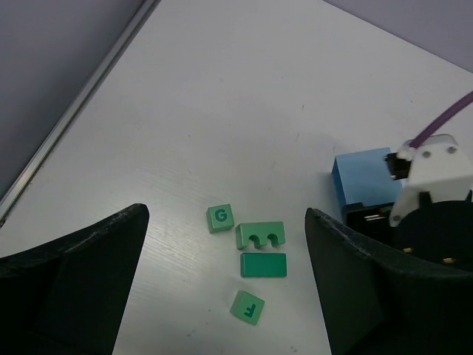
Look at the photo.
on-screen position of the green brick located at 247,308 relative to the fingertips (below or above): below
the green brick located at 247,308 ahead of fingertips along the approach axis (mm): 18
